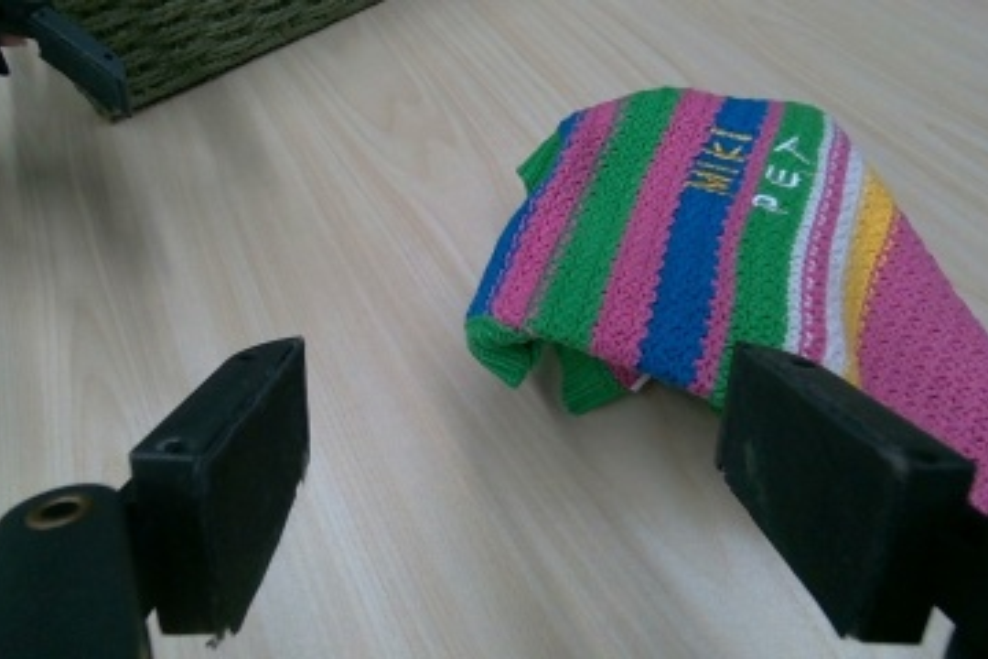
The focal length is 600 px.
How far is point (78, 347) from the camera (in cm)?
26.1
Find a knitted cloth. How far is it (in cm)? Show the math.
Pixel: (709, 232)
Edge pixels: (514, 215), (981, 328)
Span in pixels = √((981 − 514)² + (328 − 215)²) = 480 px
True span ≈ 14.2 cm
Distance from the camera = focal length × true span / span in pixels = 600 × 14.2 / 480 = 17.8 cm
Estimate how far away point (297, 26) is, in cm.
34.3
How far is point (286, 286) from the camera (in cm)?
25.8
